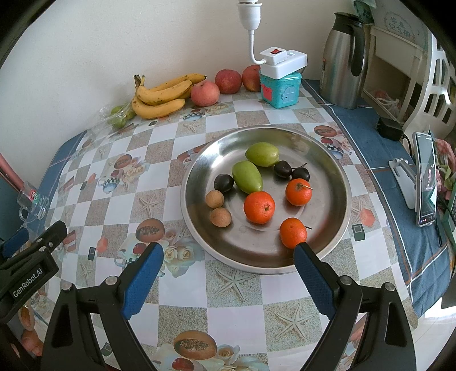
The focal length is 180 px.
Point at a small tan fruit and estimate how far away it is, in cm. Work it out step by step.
Location: (214, 199)
Endpoints: (205, 201), (223, 196)
Apparent span = sqrt((223 - 205)**2 + (201 - 196)**2) = 19 px
Physical span ~ 2.6 cm
Distance from the camera = focal length * physical span / apparent span = 180 * 2.6 / 19 = 24.6 cm
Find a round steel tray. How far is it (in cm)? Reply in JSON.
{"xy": [250, 247], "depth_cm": 21.0}
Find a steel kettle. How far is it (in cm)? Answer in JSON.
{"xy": [344, 67], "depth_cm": 26.9}
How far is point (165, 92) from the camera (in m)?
0.36
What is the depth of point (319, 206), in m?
0.22
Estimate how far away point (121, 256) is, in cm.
22.3
